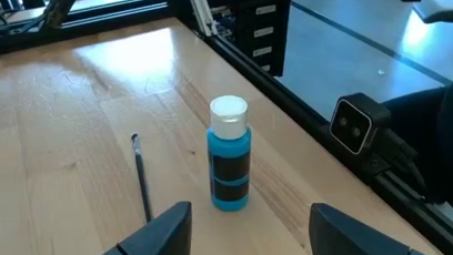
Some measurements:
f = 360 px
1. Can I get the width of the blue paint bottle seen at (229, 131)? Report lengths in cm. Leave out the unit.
3.1
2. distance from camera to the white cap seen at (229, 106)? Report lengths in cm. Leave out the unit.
25.6
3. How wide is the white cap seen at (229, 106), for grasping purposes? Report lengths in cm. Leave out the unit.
2.5
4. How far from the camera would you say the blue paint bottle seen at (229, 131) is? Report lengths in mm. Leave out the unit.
257
